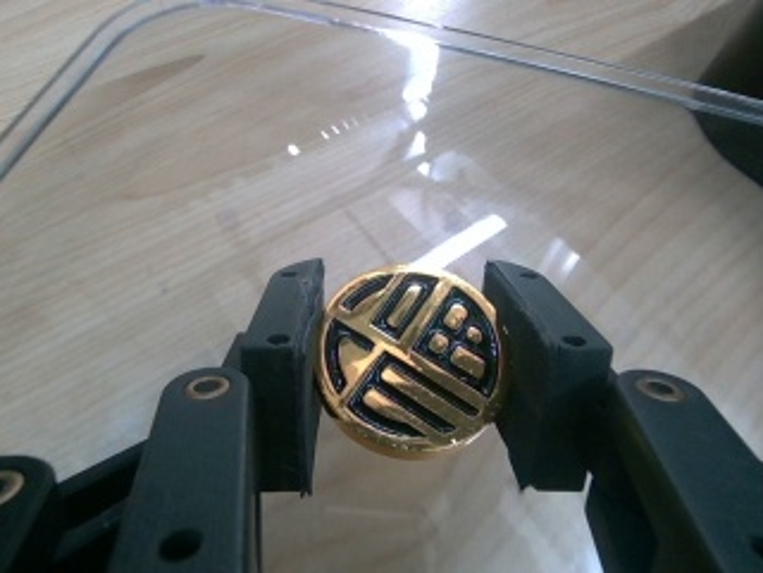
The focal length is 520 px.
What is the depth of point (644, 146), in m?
0.195
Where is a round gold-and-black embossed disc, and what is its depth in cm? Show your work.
Position in the image: (413, 392)
Edges: (411, 268), (411, 457)
Apparent size = 457 - 268 = 189 px
Physical size ≈ 3.3 cm
Distance from the camera = focal length * physical size / apparent size = 520 * 3.3 / 189 = 9.1 cm
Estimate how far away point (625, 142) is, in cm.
19.6
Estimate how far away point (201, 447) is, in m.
0.059
